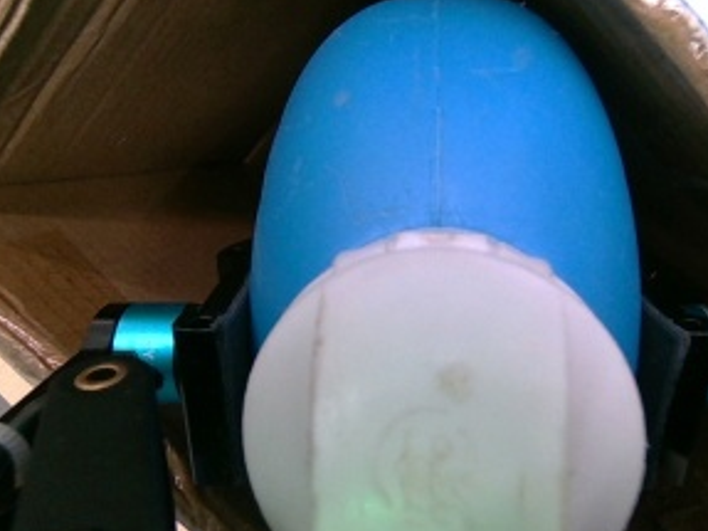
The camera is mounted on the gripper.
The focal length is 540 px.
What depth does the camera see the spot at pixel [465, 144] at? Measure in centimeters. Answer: 6.9 centimeters
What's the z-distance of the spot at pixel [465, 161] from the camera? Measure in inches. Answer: 2.7 inches
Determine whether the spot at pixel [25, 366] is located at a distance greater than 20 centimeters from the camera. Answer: no
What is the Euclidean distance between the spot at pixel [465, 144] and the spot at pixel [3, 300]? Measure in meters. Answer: 0.074 meters
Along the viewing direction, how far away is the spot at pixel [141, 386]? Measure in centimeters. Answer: 6.9 centimeters
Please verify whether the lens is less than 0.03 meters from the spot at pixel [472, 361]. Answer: no
